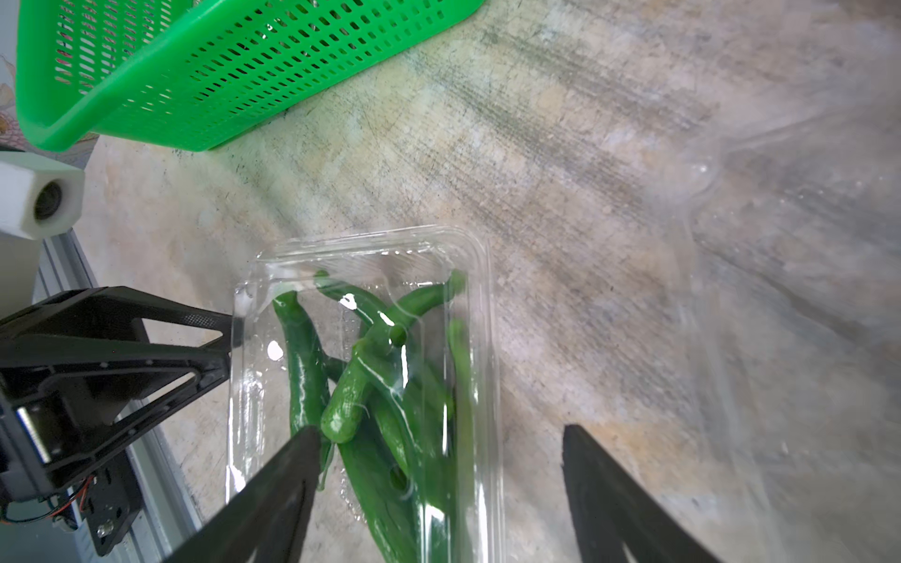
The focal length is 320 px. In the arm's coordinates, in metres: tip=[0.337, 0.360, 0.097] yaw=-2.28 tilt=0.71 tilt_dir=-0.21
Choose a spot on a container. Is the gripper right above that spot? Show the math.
Container: pixel (777, 204)
Going straight down, the gripper lands at: (499, 393)
Gap right in the image ≈ 0.122 m
Gap up in the image ≈ 0.082 m
Image right, in the arm's axes = (cos(yaw), sin(yaw)) = (cos(-2.28), sin(-2.28)) = (-0.651, -0.759)
Image up, in the arm's axes = (-sin(yaw), cos(yaw)) = (0.759, -0.651)
Move = gap right × image right + gap up × image up = 0.122 × (-0.651, -0.759) + 0.082 × (0.759, -0.651) = (-0.017, -0.146) m
Goal = tip + move = (0.337, 0.360) + (-0.017, -0.146) = (0.320, 0.214) m
Distance to move = √((-0.017)² + (-0.146)²) = 0.147 m
Lined up (within 0.02 m)? 0.147 ≥ 0.02, so no
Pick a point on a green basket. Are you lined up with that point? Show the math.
Green basket: pixel (167, 73)
Going straight down, the gripper lands at: (499, 393)
Gap right in the image ≈ -0.164 m
Gap up in the image ≈ 0.162 m
Image right, in the arm's axes = (cos(yaw), sin(yaw)) = (cos(-2.28), sin(-2.28)) = (-0.651, -0.759)
Image up, in the arm's axes = (-sin(yaw), cos(yaw)) = (0.759, -0.651)
Move = gap right × image right + gap up × image up = -0.164 × (-0.651, -0.759) + 0.162 × (0.759, -0.651) = (0.230, 0.019) m
Goal = tip + move = (0.337, 0.360) + (0.230, 0.019) = (0.567, 0.379) m
Distance to move = √(0.230² + 0.019²) = 0.231 m
Lined up (within 0.02 m)? 0.231 ≥ 0.02, so no
